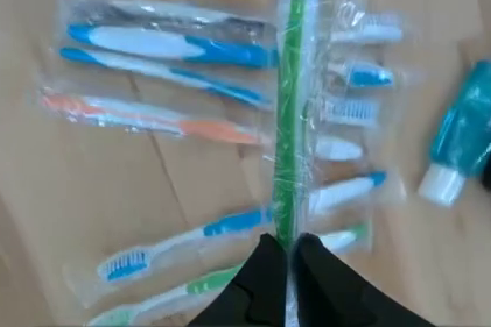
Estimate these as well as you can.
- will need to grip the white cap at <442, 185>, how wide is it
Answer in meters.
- From the image, the width of the white cap at <442, 185> is estimated at 0.022 m.
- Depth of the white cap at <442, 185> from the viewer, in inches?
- The distance from the camera to the white cap at <442, 185> is 9.1 in.
